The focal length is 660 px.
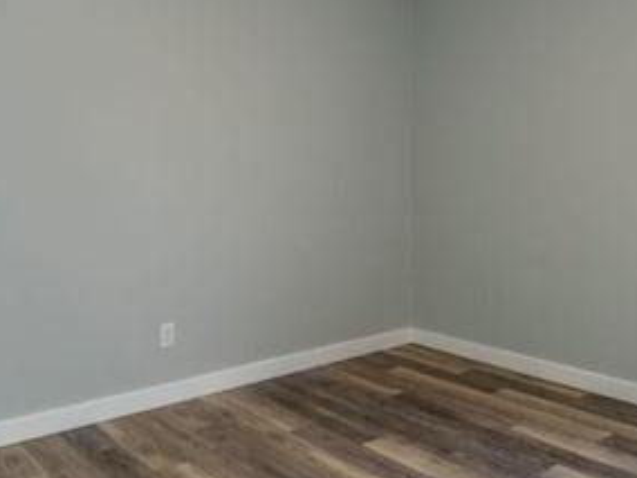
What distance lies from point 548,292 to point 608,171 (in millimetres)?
743

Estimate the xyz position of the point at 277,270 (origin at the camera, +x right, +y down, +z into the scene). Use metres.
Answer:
(-0.23, 0.16, 3.74)

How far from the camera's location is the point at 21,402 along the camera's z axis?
289 cm

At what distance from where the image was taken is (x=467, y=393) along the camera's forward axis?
3477 millimetres

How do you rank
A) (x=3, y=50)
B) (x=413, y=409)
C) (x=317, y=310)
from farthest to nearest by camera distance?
(x=317, y=310) > (x=413, y=409) > (x=3, y=50)

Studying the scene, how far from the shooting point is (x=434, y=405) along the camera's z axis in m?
3.32

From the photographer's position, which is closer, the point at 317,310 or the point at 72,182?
the point at 72,182

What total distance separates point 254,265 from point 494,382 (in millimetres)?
1444

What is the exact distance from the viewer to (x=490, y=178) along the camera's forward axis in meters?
3.88

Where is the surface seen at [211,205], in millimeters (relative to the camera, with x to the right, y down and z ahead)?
(-555, -187, 3411)

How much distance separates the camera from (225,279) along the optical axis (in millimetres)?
3511

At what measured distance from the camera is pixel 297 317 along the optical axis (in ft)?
12.7

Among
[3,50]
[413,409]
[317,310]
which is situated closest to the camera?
[3,50]

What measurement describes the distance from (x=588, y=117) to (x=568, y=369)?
133cm

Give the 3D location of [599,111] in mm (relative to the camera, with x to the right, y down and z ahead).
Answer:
(1450, -668, 3339)

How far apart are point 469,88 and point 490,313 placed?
1354 mm

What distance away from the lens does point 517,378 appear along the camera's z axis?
12.2ft

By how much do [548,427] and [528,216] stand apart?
1188 millimetres

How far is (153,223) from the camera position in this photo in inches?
126

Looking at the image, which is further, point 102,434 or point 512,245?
point 512,245

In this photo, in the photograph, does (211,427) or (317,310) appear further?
(317,310)

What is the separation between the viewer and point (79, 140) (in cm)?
292

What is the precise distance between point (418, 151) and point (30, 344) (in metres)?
2.60
